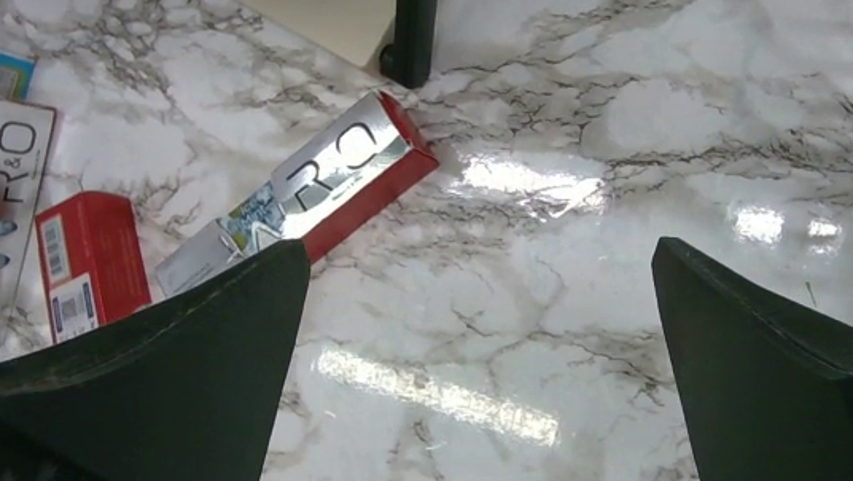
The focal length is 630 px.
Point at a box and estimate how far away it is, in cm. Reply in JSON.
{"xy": [373, 155], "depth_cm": 35.9}
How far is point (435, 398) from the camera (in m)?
0.370
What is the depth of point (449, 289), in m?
0.378
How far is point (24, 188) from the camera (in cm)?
47.4
